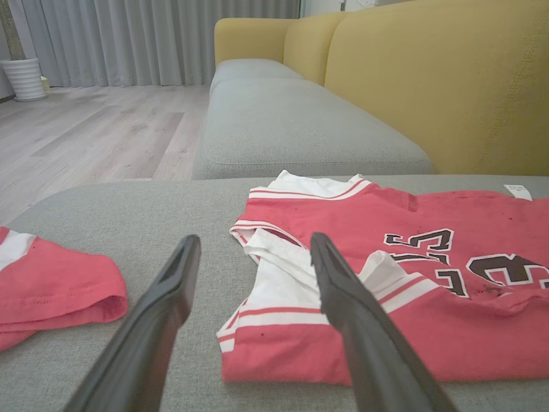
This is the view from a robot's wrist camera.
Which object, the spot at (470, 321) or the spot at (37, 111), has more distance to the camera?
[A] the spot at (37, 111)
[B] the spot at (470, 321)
A
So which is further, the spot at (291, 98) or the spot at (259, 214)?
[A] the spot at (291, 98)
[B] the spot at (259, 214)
A
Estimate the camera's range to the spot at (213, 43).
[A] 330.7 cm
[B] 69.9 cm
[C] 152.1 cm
A
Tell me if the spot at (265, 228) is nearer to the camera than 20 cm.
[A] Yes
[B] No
B
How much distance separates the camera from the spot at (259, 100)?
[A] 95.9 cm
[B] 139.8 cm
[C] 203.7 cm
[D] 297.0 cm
A
